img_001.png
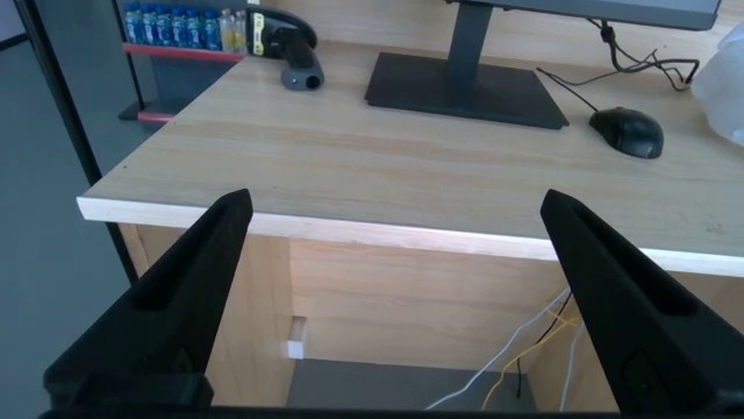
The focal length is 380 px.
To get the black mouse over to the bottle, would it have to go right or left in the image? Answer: Left
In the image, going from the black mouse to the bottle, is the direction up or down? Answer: Up
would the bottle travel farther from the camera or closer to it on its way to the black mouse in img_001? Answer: Closer
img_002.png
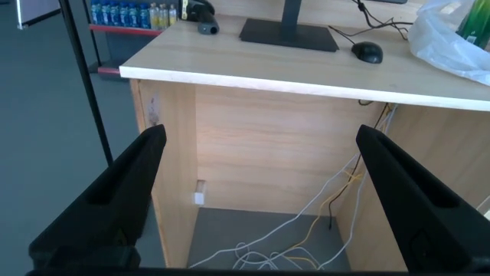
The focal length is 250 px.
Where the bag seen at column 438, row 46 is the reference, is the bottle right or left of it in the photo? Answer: Left
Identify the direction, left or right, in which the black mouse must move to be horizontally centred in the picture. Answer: Left
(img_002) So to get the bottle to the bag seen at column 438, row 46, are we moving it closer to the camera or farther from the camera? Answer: Closer
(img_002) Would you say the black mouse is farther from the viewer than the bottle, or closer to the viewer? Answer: Closer
